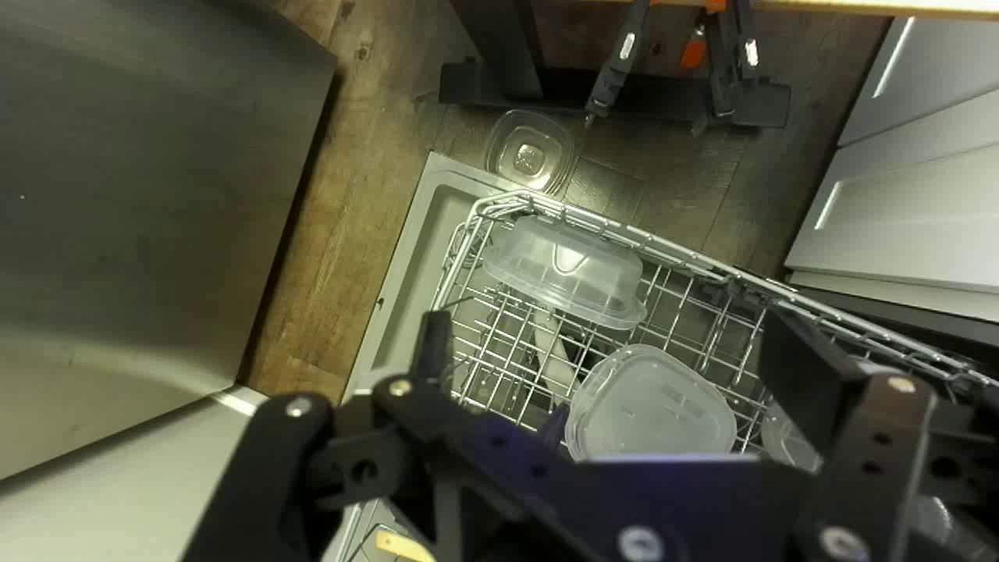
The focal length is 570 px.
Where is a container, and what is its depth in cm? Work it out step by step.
Location: (646, 408)
Edges: (570, 404), (722, 396)
Size in pixels = sqrt((722 - 570)**2 + (404 - 396)**2) = 152 px
True size ~ 15.4 cm
Distance from the camera = focal length * true size / size in pixels = 570 * 15.4 / 152 = 57.8 cm
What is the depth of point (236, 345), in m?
1.207
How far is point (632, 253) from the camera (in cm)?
54.6
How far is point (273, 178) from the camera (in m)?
1.108
